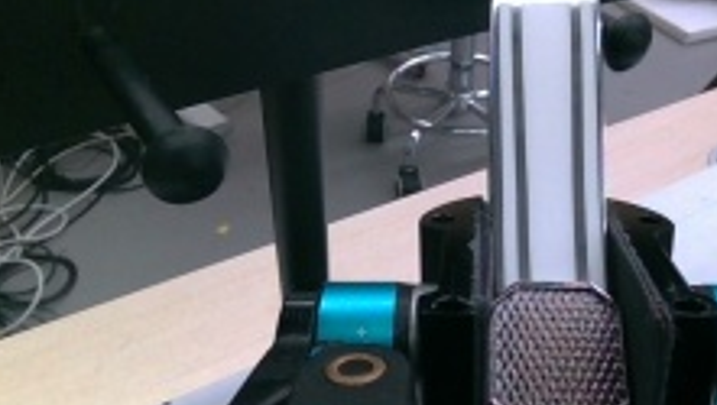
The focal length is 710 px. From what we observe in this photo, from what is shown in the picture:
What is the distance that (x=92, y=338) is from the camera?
330mm

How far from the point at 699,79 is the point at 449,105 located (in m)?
0.77

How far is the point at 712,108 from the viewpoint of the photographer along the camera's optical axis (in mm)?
481

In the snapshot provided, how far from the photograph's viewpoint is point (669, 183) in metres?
0.41

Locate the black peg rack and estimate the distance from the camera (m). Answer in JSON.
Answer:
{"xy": [27, 66], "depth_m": 0.105}

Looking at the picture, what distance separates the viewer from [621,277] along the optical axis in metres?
0.09

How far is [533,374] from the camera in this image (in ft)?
0.27

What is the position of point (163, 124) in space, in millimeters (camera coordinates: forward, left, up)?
(83, 21, 9)

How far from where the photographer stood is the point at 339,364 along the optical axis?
0.07m

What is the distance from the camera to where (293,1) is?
0.12 meters

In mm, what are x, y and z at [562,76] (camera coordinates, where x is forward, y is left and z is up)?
(101, -30, 19)

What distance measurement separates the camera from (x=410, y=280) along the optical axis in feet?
1.15

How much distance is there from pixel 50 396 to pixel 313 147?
0.709 ft

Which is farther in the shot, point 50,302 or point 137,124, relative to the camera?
point 50,302

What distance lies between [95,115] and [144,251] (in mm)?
1340

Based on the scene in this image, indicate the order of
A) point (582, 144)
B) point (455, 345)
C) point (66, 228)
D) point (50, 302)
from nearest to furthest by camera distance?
point (455, 345), point (582, 144), point (50, 302), point (66, 228)

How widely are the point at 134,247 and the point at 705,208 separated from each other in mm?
1208
